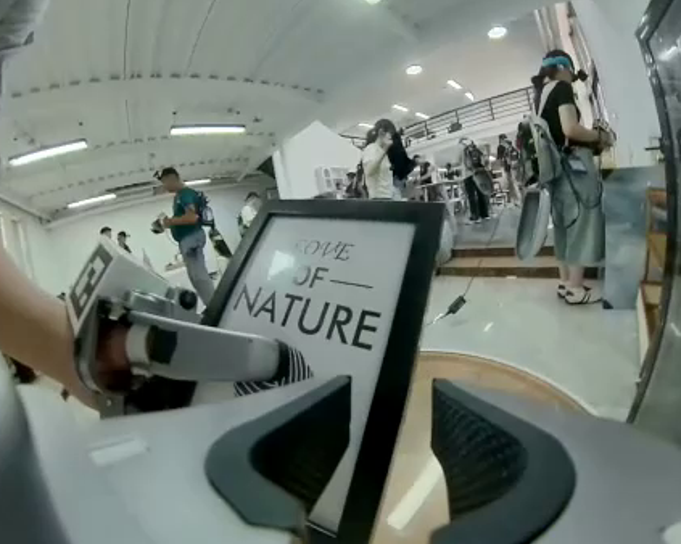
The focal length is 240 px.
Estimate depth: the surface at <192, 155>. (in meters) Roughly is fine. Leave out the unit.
4.72
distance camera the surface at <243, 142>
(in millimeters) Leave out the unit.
4736
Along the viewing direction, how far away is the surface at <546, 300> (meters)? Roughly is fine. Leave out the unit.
1.18
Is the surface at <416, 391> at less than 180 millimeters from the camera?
no
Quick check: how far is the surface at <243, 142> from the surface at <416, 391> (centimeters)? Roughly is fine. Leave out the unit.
565
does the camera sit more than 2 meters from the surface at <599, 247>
no
